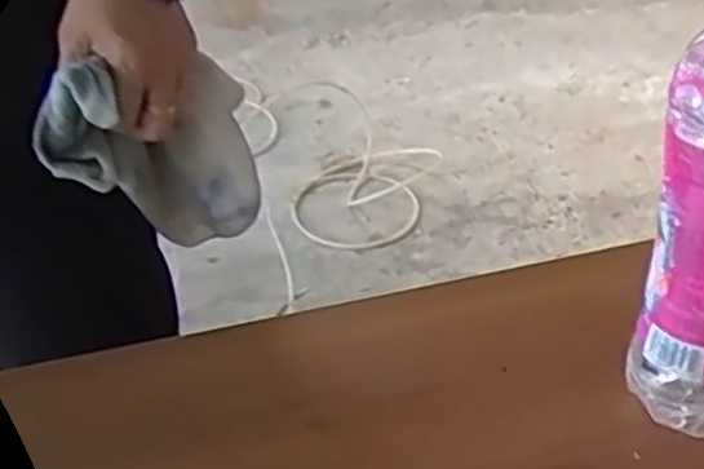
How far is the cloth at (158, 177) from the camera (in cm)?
60.1
